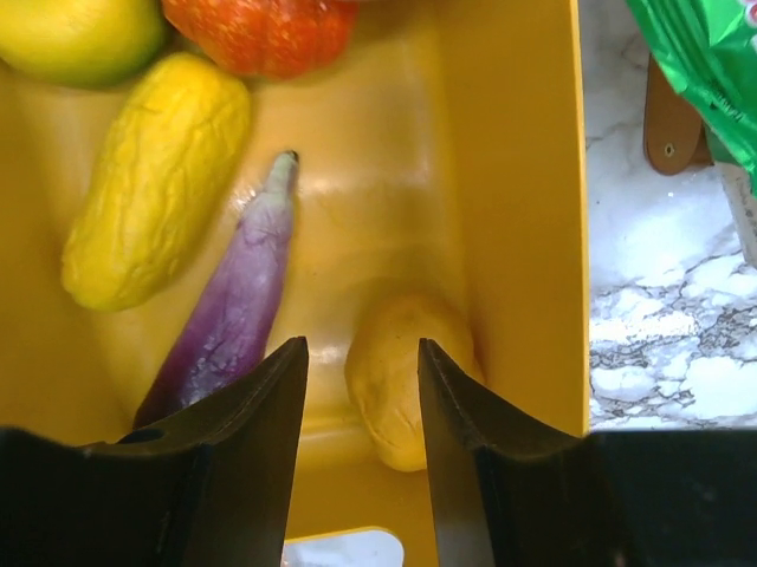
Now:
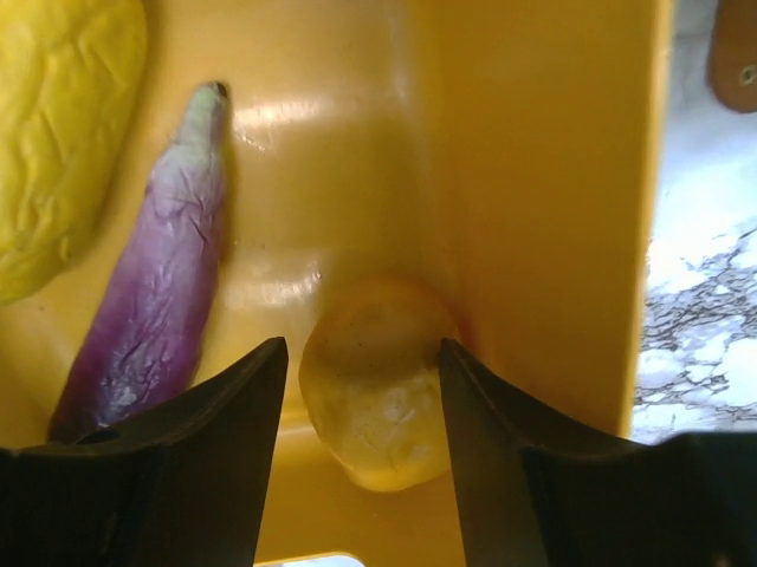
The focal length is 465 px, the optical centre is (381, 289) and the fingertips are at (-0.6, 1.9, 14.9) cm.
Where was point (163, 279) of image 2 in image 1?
[247, 290]
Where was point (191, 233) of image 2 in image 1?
[269, 256]
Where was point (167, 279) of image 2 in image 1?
[250, 290]
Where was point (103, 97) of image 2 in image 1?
[219, 158]
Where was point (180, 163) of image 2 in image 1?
[266, 205]
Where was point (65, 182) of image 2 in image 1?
[186, 216]
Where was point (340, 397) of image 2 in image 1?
[381, 378]
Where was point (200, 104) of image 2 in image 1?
[281, 165]
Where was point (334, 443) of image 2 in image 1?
[374, 420]
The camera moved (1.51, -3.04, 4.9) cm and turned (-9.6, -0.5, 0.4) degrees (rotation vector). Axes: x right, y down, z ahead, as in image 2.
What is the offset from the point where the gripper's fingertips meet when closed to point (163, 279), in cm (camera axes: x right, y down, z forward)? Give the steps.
Same point in image 1: (247, 290)
Lens distortion: small
Corrected for the turn = (247, 290) rotated by (9.6, 0.5, -0.4) degrees = (249, 212)
Disparity in x = 249 − 163 = 86 px
Pixels from centre = 249 − 381 = -132 px
Depth = (focal length × move right − pixels from centre × move ahead) / disparity = (465 × 1.51 − (-132) × 4.9) / 86 = (702.15 − (-646.8)) / 86 = 1348.95 / 86 = 15.7 cm
Right of the camera = (x − centre x) × depth / focal length = (163 − 381) × 15.7 / 465 = -7.4 cm
Down from the camera = (y − centre y) × depth / focal length = (279 − 289) × 15.7 / 465 = -0.3 cm
Offset = (right, down, depth) − fingertips = (-7.4, -0.3, 15.7) − (-0.6, 1.9, 14.9) = (-6.8, -2.2, 0.8) cm
Would closing now pinch that exact spot? no
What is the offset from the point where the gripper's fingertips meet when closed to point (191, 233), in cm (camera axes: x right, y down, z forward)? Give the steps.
Same point in image 1: (269, 256)
Lens distortion: small
Corrected for the turn = (269, 256) rotated by (9.6, 0.5, -0.4) degrees = (270, 177)
Disparity in x = 270 − 191 = 79 px
Pixels from centre = 270 − 381 = -111 px
Depth = (focal length × move right − pixels from centre × move ahead) / disparity = (465 × 1.51 − (-111) × 4.9) / 79 = (702.15 − (-543.9)) / 79 = 1246.05 / 79 = 15.8 cm
Right of the camera = (x − centre x) × depth / focal length = (191 − 381) × 15.8 / 465 = -6.5 cm
Down from the camera = (y − centre y) × depth / focal length = (233 − 289) × 15.8 / 465 = -1.9 cm
Offset = (right, down, depth) − fingertips = (-6.5, -1.9, 15.8) − (-0.6, 1.9, 14.9) = (-5.9, -3.8, 0.9) cm
Would closing now pinch that exact spot? no
